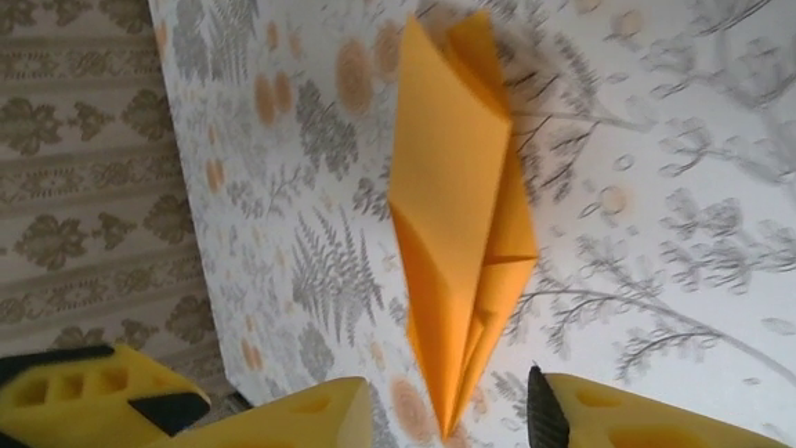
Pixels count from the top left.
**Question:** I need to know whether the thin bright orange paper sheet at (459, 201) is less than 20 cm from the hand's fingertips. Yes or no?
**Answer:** yes

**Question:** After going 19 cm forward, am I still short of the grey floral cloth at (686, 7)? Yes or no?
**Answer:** no

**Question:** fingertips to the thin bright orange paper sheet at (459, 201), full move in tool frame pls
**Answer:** 5 mm right, 22 mm down and 124 mm forward

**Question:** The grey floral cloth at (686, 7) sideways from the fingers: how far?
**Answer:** 64 mm right

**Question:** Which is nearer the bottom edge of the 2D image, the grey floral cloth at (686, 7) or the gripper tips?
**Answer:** the gripper tips

